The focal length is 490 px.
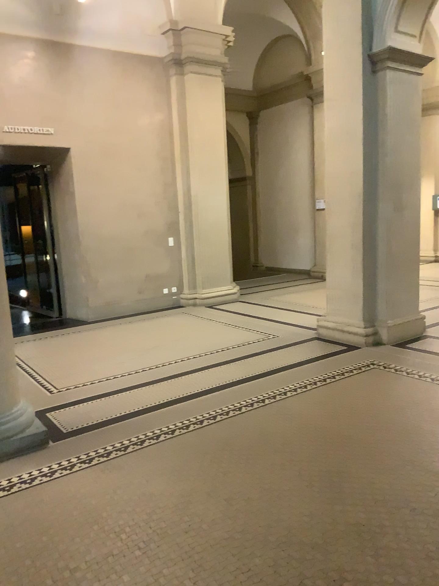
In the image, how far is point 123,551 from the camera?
230cm

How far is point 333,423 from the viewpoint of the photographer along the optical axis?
355cm

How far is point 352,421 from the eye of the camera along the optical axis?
11.7 feet

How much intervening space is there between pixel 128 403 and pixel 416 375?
8.36 ft

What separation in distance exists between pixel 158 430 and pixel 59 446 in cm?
69

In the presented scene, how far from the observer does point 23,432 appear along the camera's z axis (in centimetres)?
339

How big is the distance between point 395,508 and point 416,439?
83cm

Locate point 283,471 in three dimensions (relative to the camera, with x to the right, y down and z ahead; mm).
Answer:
(390, 1108, 2920)

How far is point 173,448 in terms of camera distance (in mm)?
3277

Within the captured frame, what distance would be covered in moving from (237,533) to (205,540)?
0.53 feet

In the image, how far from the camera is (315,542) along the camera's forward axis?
229 cm

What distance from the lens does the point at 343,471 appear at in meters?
2.88

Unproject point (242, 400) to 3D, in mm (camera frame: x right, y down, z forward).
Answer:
(199, 950, 4062)

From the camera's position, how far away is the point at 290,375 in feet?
15.0

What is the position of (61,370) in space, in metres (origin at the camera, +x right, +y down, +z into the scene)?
(-1.56, 0.84, 4.85)

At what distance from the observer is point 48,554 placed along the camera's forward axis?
2314mm
